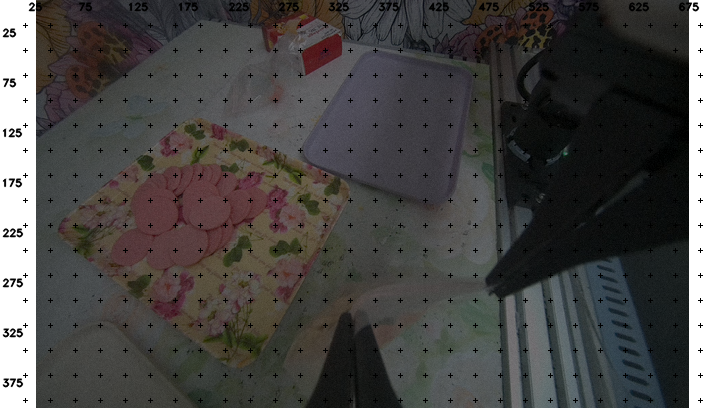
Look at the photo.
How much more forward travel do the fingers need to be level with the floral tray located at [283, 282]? ~121mm
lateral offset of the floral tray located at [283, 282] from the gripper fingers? 78mm left
